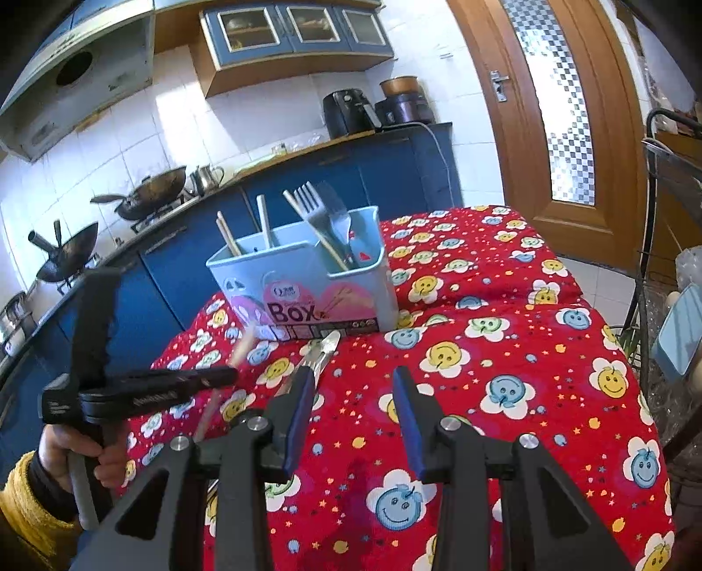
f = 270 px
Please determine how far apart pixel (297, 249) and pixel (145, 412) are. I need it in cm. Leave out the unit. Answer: 17.2
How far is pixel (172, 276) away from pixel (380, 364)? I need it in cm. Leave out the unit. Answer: 73.5
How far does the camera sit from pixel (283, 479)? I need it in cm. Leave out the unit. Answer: 6.5
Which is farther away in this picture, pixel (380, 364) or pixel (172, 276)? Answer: pixel (172, 276)
